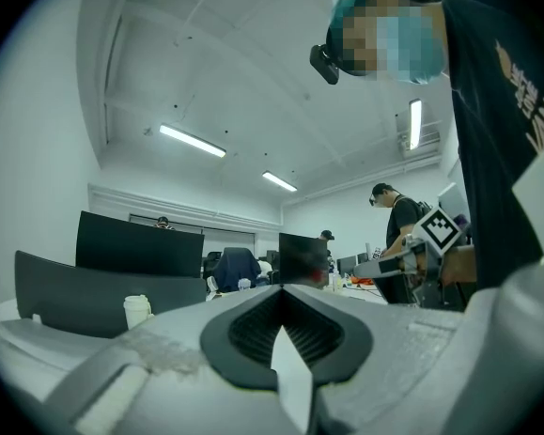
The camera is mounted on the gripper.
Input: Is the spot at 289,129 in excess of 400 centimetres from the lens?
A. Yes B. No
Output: B.
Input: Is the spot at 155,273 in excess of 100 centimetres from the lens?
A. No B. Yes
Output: A.
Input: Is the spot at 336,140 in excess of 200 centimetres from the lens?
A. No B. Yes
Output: B.
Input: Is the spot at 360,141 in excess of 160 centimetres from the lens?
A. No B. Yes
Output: B.
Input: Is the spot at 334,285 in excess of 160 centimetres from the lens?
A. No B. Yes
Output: A.
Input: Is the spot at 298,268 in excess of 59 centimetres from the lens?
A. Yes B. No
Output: A.
